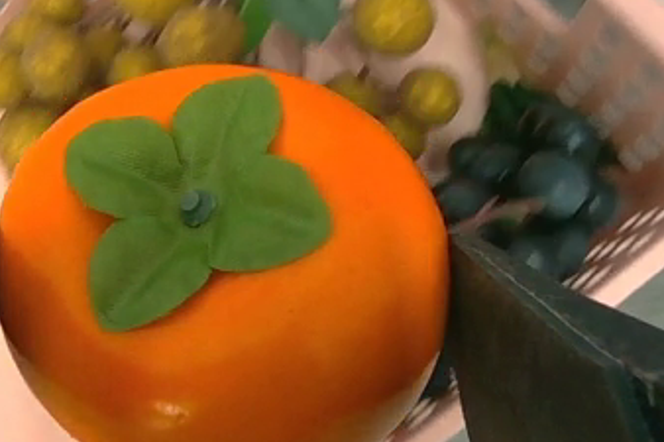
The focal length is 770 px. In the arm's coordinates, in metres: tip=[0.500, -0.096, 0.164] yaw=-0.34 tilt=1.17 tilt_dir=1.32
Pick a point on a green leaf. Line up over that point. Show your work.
Green leaf: pixel (150, 264)
Where the gripper would land: (217, 248)
Offset right in the picture ≈ -0.002 m
Offset up in the picture ≈ -0.007 m
Picture right, in the arm's axes = (cos(yaw), sin(yaw)) = (cos(-0.34), sin(-0.34)) = (0.943, -0.333)
Picture up, in the arm's axes = (-sin(yaw), cos(yaw)) = (0.333, 0.943)
Move = offset right × picture right + offset up × picture up = -0.002 × (0.943, -0.333) + (-0.007) × (0.333, 0.943) = (-0.004, -0.006) m
Target = tip + move = (0.500, -0.096) + (-0.004, -0.006) = (0.496, -0.102) m
Distance to move = √((-0.004)² + (-0.006)²) = 0.007 m
Lined up already (within 0.02 m)? 0.007 < 0.02, so yes
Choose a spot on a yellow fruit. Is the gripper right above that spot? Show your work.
Yellow fruit: pixel (393, 18)
Where the gripper would land: (217, 248)
Offset right in the picture ≈ 0.036 m
Offset up in the picture ≈ 0.083 m
Picture right, in the arm's axes = (cos(yaw), sin(yaw)) = (cos(-0.34), sin(-0.34)) = (0.943, -0.333)
Picture up, in the arm's axes = (-sin(yaw), cos(yaw)) = (0.333, 0.943)
Move = offset right × picture right + offset up × picture up = 0.036 × (0.943, -0.333) + 0.083 × (0.333, 0.943) = (0.062, 0.066) m
Target = tip + move = (0.500, -0.096) + (0.062, 0.066) = (0.562, -0.030) m
Distance to move = √(0.062² + 0.066²) = 0.091 m
Lined up (within 0.02 m)? 0.091 ≥ 0.02, so no
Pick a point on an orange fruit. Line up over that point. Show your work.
Orange fruit: pixel (285, 368)
Where the gripper would land: (217, 248)
Offset right in the picture ≈ 0.017 m
Offset up in the picture ≈ -0.022 m
Picture right, in the arm's axes = (cos(yaw), sin(yaw)) = (cos(-0.34), sin(-0.34)) = (0.943, -0.333)
Picture up, in the arm's axes = (-sin(yaw), cos(yaw)) = (0.333, 0.943)
Move = offset right × picture right + offset up × picture up = 0.017 × (0.943, -0.333) + (-0.022) × (0.333, 0.943) = (0.009, -0.026) m
Target = tip + move = (0.500, -0.096) + (0.009, -0.026) = (0.509, -0.122) m
Distance to move = √(0.009² + (-0.026)²) = 0.028 m
Lined up already (within 0.02 m)? 0.028 ≥ 0.02, so no
